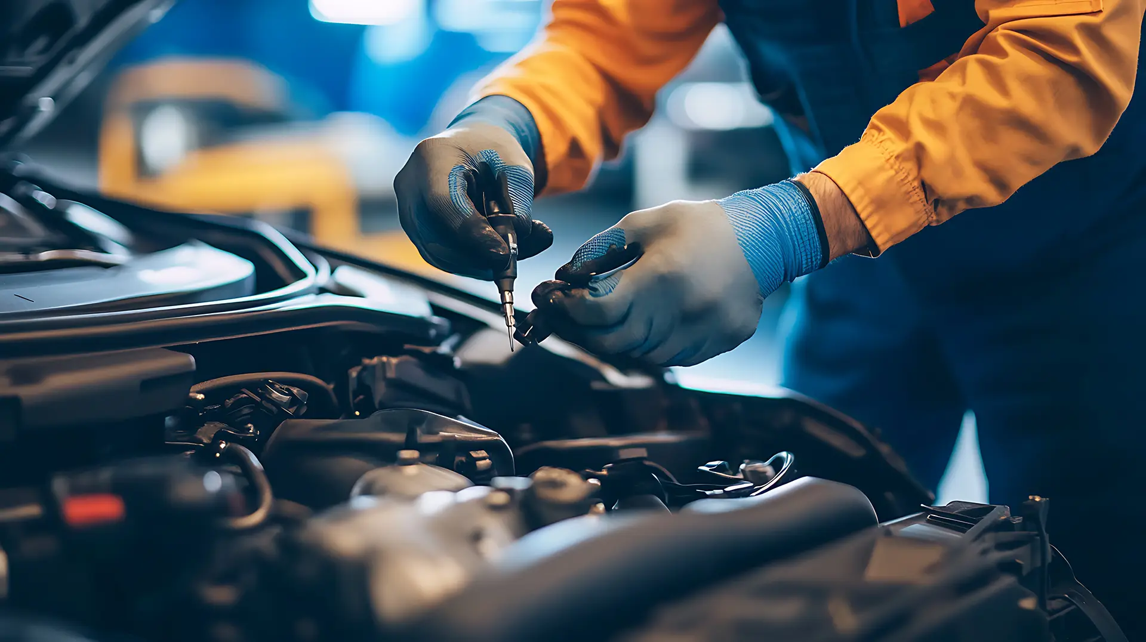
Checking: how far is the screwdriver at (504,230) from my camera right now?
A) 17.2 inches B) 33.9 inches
B
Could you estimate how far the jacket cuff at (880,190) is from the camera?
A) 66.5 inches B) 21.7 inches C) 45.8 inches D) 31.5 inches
D
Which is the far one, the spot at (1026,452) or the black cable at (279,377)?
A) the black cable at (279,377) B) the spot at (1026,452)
B
